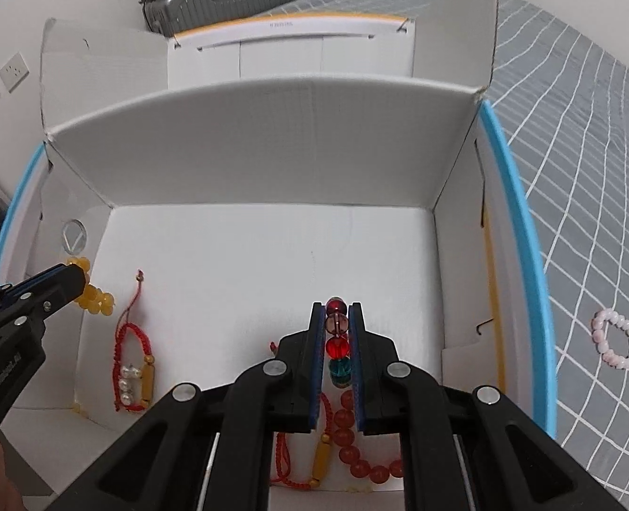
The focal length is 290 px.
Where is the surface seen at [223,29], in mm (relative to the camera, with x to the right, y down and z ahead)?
(-130, -298, 290)

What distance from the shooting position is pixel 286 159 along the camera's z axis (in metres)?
0.19

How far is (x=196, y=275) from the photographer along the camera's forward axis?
0.726 feet

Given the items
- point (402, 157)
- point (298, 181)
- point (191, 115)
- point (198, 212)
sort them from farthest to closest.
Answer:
point (198, 212)
point (298, 181)
point (402, 157)
point (191, 115)

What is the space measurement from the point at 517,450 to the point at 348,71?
383 mm

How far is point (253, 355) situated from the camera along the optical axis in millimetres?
194

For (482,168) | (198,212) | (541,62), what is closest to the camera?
(482,168)

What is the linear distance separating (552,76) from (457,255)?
585 millimetres

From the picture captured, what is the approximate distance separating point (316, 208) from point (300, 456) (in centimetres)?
19.0

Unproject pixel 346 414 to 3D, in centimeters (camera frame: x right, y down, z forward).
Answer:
(1.9, 10.3, 16.8)

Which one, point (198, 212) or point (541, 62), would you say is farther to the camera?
point (541, 62)

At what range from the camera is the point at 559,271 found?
0.636 feet

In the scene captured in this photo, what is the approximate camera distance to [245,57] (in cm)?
31.0

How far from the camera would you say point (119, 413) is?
0.18 metres

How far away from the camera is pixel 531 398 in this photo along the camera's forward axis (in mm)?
73

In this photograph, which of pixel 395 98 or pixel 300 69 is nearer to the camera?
pixel 395 98

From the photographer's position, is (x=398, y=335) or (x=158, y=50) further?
(x=158, y=50)

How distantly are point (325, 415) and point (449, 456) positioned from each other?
14.3cm

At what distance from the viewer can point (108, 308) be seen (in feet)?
0.55

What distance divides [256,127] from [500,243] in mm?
148

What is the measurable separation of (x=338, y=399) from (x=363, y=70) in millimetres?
353

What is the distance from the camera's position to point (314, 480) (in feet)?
0.50

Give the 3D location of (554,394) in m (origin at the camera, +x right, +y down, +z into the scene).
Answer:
(0.081, 0.050, 0.066)
